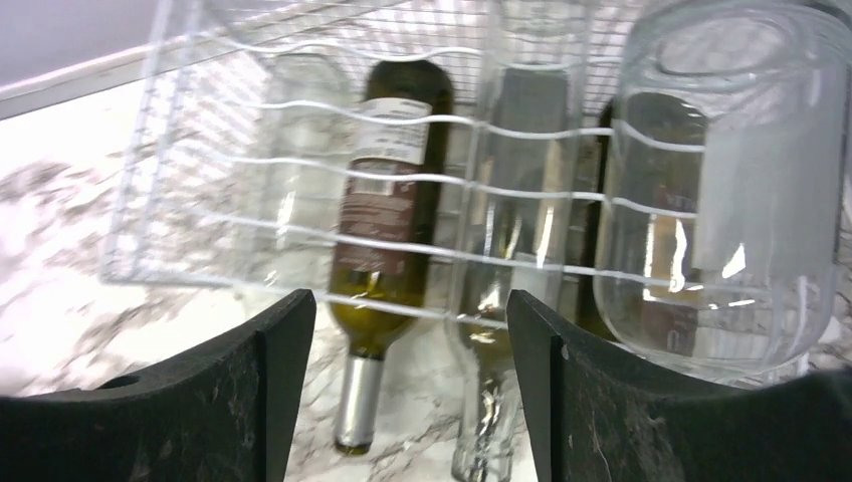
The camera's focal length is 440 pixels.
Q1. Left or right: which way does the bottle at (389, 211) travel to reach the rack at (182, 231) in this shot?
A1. left

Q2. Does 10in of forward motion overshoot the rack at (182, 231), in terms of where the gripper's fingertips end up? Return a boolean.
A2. true

